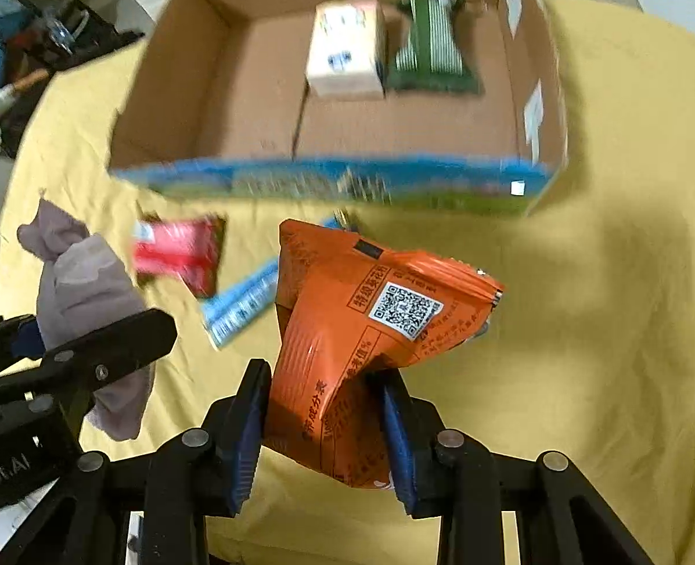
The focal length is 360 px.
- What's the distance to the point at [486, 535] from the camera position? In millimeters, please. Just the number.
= 48
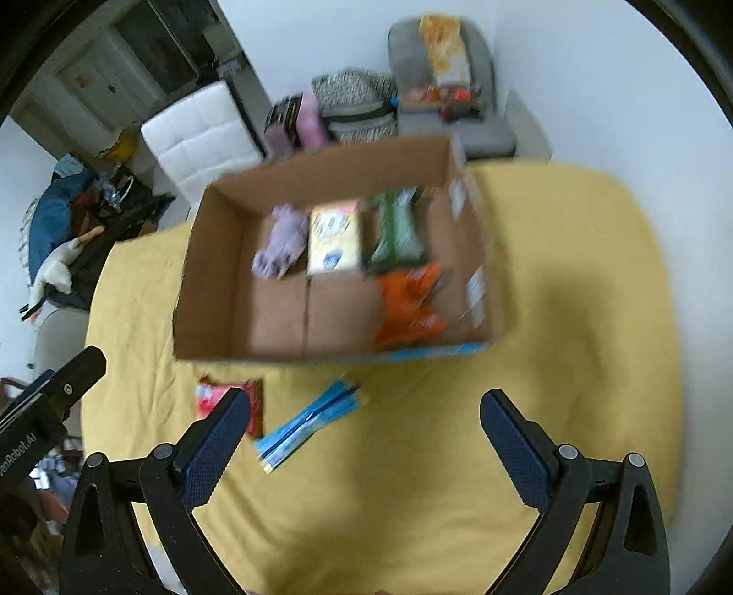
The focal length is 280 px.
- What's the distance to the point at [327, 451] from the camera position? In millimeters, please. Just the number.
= 303
